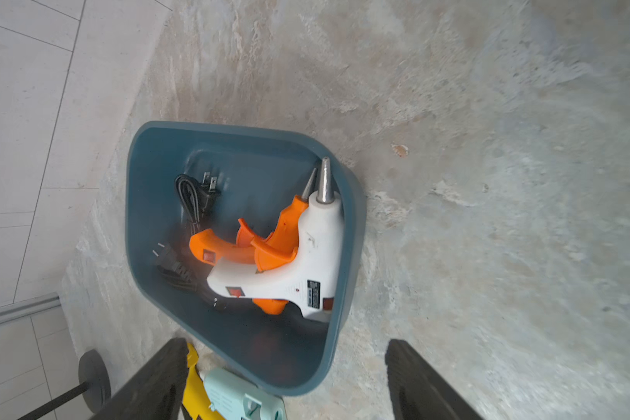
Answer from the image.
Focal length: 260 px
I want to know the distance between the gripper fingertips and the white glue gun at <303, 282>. Distance from the claw tips to the white glue gun at <303, 282> is estimated at 8.8cm.
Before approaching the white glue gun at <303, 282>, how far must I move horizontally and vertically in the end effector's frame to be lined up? To center the white glue gun at <303, 282> on the tool axis, the gripper moves 1.1cm right and 4.0cm down.
